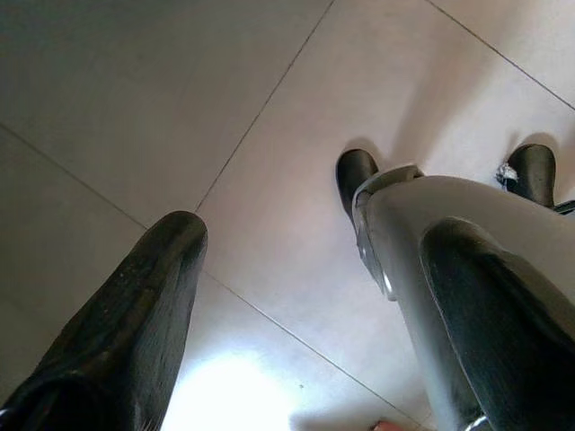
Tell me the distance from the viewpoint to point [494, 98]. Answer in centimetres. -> 56.1 centimetres
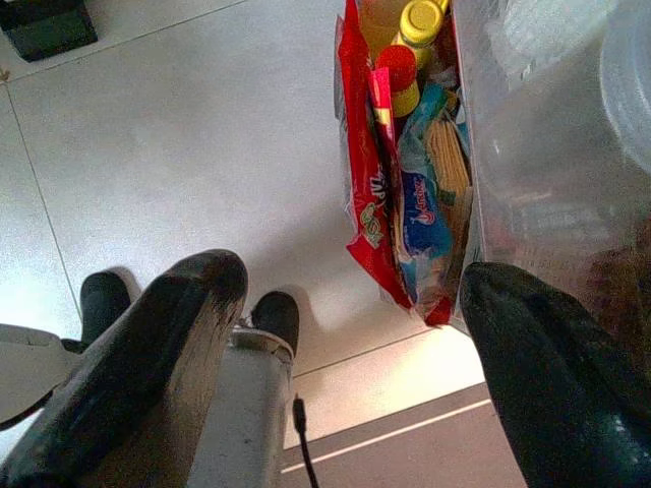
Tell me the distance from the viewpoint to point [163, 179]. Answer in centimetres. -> 63.8 centimetres
